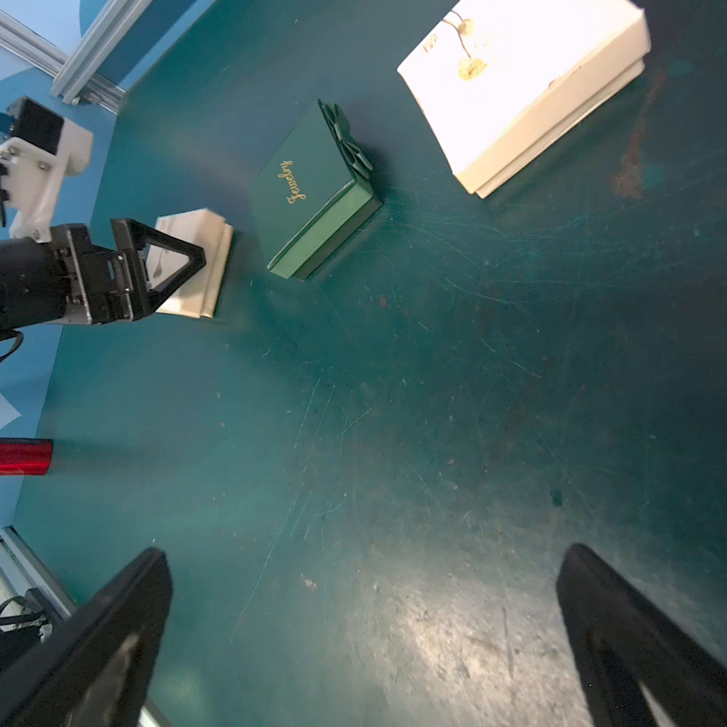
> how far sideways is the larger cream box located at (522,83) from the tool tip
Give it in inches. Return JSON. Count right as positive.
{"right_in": 2.8}
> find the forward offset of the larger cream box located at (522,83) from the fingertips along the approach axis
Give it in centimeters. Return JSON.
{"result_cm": 15.3}
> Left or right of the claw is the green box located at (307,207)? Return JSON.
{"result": "left"}
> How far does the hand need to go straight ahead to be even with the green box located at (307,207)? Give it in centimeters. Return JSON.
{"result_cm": 21.5}
